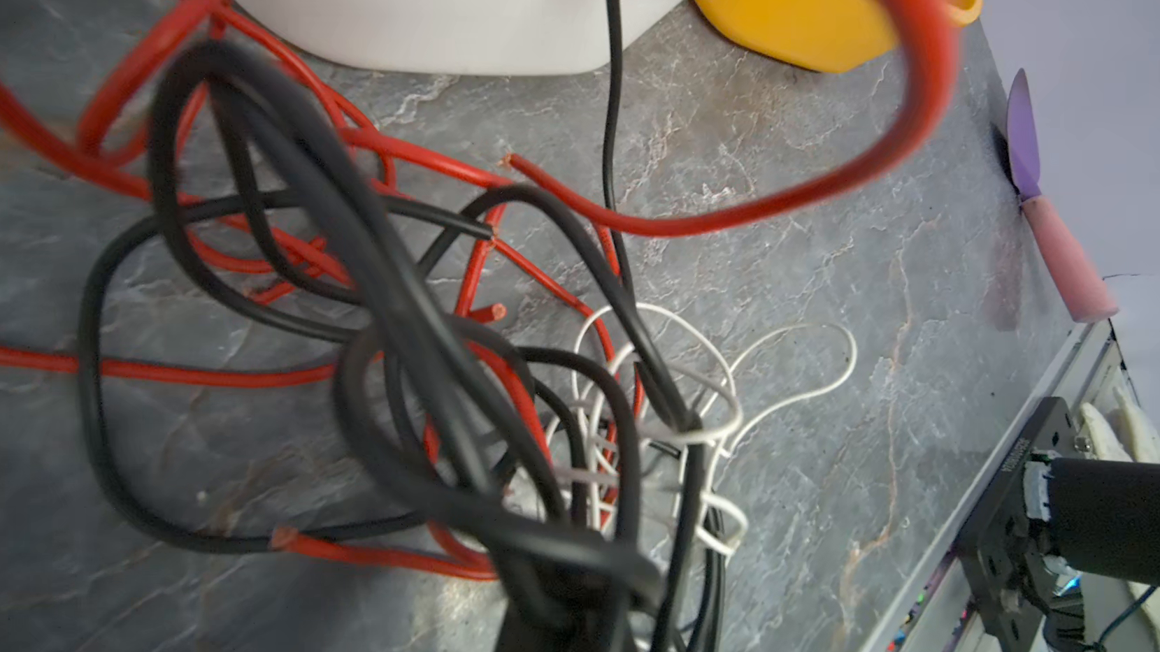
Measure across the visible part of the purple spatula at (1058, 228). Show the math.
Actual size: about 18.3 cm
Endpoints: (1007, 101), (1095, 321)
Size in pixels = sqrt((1095 - 1007)^2 + (321 - 101)^2) = 237 px
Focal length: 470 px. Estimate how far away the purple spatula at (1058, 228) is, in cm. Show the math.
Distance from the camera = focal length * actual size / size in pixels = 470 * 18.3 / 237 = 36.3 cm
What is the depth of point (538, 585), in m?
0.062
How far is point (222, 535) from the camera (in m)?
0.106
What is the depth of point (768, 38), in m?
0.222
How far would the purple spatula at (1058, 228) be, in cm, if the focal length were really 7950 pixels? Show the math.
Distance from the camera = focal length * actual size / size in pixels = 7950 * 18.3 / 237 = 613.9 cm
